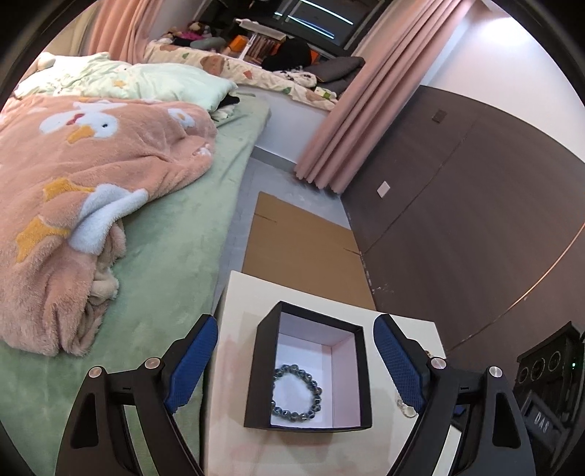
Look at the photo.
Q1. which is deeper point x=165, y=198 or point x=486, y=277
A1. point x=486, y=277

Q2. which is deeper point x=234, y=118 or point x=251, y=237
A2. point x=251, y=237

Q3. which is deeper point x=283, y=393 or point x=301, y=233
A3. point x=301, y=233

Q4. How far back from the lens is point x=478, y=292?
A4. approximately 23.3 inches

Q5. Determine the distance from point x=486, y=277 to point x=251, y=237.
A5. approximately 38.3 inches

